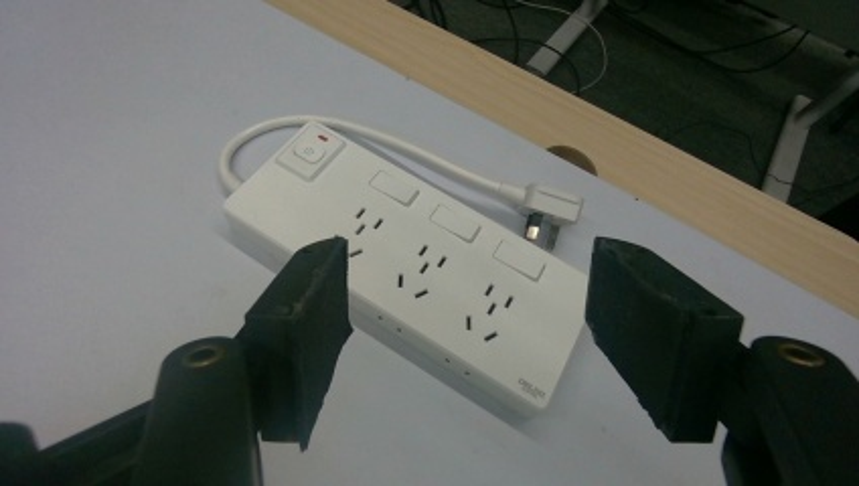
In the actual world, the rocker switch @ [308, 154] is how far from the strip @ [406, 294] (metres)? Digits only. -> 0.110
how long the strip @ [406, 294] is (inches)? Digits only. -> 8.3
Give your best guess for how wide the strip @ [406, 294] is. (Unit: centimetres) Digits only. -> 9.5
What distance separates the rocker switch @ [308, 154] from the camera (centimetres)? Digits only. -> 27.6
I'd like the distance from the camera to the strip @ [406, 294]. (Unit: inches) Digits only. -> 9.5
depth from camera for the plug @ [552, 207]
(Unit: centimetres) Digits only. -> 27.0
